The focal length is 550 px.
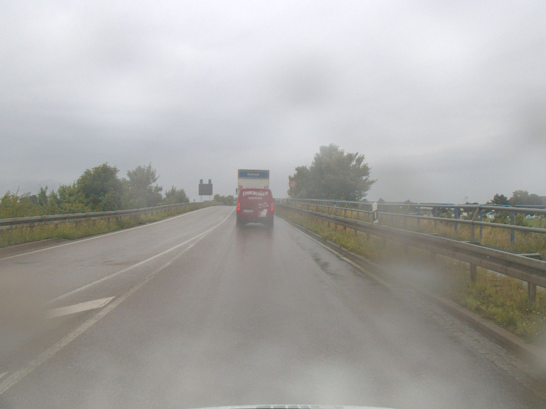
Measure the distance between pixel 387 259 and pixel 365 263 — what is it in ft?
2.55

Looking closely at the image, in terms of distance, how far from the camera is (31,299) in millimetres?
8186

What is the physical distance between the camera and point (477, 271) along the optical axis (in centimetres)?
928

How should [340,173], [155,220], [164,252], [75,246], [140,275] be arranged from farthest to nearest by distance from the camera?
1. [340,173]
2. [155,220]
3. [75,246]
4. [164,252]
5. [140,275]

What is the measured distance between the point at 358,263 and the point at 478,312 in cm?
762

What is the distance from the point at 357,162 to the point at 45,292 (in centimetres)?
4713

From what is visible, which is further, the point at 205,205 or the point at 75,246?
the point at 205,205

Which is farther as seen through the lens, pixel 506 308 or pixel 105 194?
pixel 105 194

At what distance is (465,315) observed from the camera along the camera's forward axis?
7.18 metres

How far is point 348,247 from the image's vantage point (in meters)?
15.7

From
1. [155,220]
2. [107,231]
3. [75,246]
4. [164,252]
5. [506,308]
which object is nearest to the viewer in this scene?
[506,308]

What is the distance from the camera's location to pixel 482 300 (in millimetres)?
7639

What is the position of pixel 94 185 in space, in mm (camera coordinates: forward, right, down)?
(41427, -13415, -1374)

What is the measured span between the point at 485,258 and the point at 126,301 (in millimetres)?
5383

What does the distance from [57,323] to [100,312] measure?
792mm

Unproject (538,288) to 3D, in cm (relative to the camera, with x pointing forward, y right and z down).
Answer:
(728, 350, 105)

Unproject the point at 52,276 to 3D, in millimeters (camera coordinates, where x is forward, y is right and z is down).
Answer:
(10918, -4378, 1371)

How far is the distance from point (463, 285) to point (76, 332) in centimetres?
553

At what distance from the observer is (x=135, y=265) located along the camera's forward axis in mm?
12410

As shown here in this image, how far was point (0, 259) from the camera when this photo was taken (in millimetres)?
13931

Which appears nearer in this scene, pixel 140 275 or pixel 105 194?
pixel 140 275

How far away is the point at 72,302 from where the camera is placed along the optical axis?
8043mm

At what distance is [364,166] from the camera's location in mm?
55121
